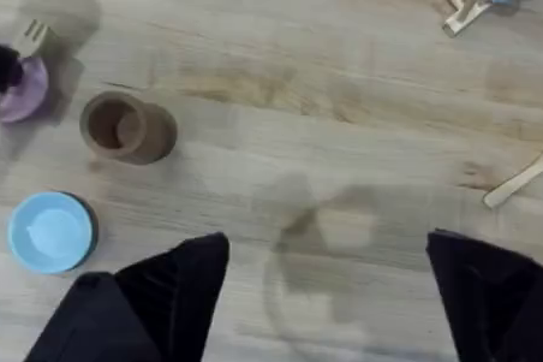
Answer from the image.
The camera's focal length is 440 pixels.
Do you know how wide the light blue plate located at 51,238 is? 8.1 cm.
Compute the depth of the light blue plate located at 51,238 in camera coordinates. 42.8 cm.
How wide does the brown container located at 125,125 measure? 5.5 cm.
Tell me the distance between the brown container located at 125,125 and the light blue plate located at 51,238. 13.3 cm.
